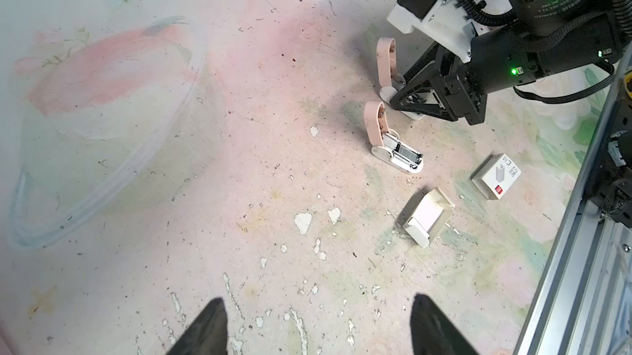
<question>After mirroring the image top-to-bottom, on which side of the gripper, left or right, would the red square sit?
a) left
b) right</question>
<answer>b) right</answer>
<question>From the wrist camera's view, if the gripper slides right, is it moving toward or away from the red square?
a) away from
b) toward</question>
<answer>b) toward</answer>
